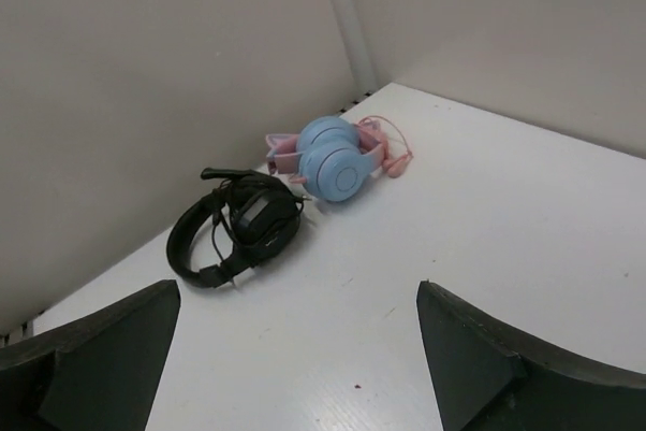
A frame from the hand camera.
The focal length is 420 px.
Looking at the frame, which way is the blue-and-pink headset located at (335, 154) from the black headset located at (263, 224), up or down?
up

So in this frame, is the black headset located at (263, 224) off to the right or the left of the gripper?
left

Is the gripper positioned right of where the blue-and-pink headset located at (335, 154) is? (yes/no)
no

